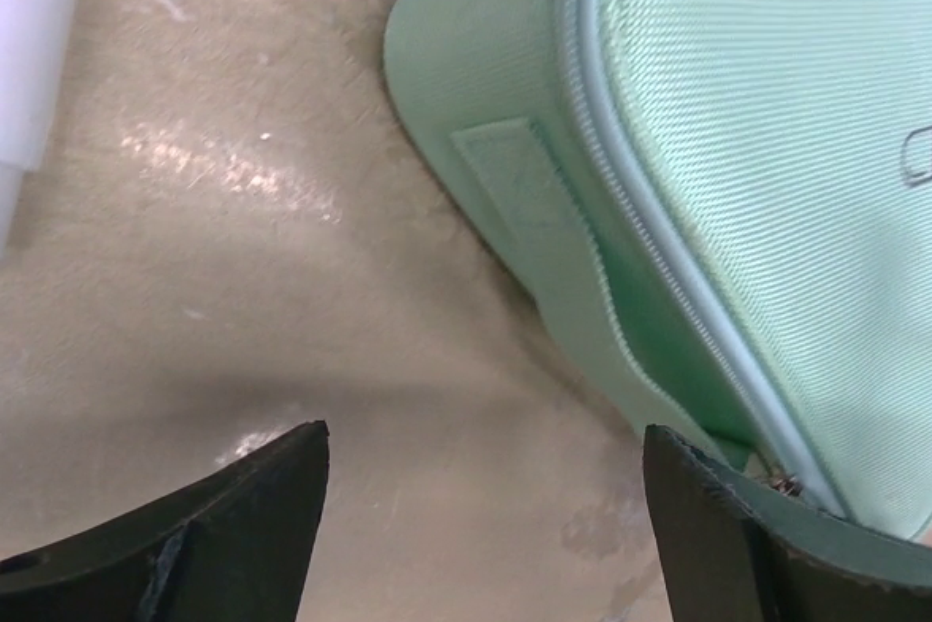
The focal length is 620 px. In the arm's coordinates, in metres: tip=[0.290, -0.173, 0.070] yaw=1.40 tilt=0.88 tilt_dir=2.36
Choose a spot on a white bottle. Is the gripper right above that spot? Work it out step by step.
White bottle: at (29, 2)
Going straight down, the gripper lands at: (382, 388)
Error right in the image ≈ -0.080 m
Error up in the image ≈ 0.091 m
Image right, in the arm's axes = (cos(yaw), sin(yaw)) = (cos(1.40), sin(1.40)) = (0.170, 0.985)
Image up, in the arm's axes = (-sin(yaw), cos(yaw)) = (-0.985, 0.170)
Move = error right × image right + error up × image up = -0.080 × (0.170, 0.985) + 0.091 × (-0.985, 0.170) = (-0.103, -0.063) m
Target = tip + move = (0.290, -0.173) + (-0.103, -0.063) = (0.187, -0.236) m
Length of the move = √((-0.103)² + (-0.063)²) = 0.121 m
Lined up (within 0.02 m)? 0.121 ≥ 0.02, so no
